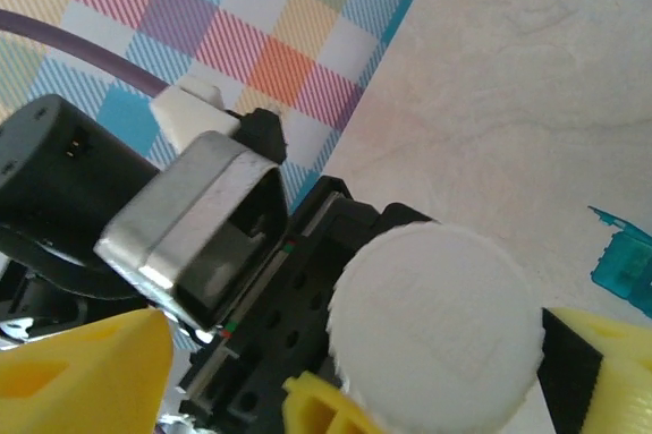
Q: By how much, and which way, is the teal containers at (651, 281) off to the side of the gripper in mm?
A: right: 179 millimeters
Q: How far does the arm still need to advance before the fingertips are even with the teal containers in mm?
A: 137 millimeters
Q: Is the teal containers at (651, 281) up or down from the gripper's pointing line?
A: down
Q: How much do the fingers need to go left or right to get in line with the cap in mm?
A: right: 15 millimeters
